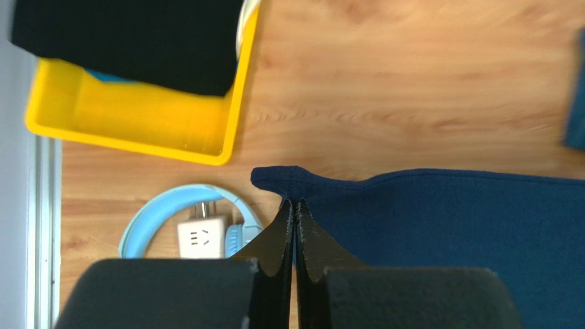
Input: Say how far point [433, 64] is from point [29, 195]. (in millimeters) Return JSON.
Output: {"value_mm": 644}
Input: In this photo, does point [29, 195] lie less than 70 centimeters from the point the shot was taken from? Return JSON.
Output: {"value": true}
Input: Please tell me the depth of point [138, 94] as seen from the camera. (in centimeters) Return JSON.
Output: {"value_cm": 42.6}
